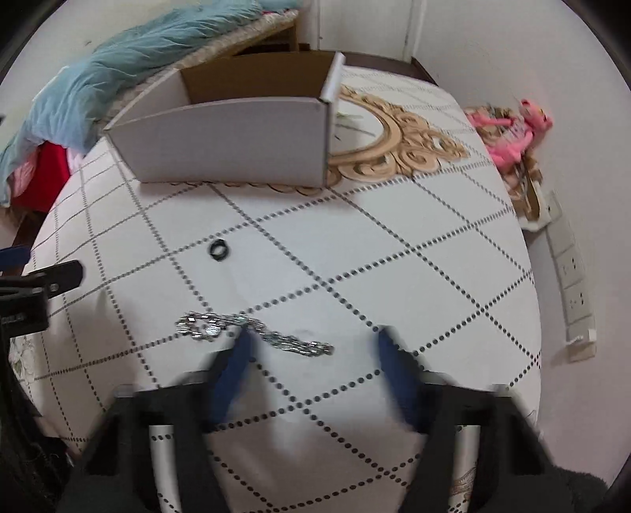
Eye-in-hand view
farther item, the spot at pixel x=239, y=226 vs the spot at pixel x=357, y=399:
the spot at pixel x=239, y=226
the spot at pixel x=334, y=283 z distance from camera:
14 cm
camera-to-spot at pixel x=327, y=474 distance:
9 cm
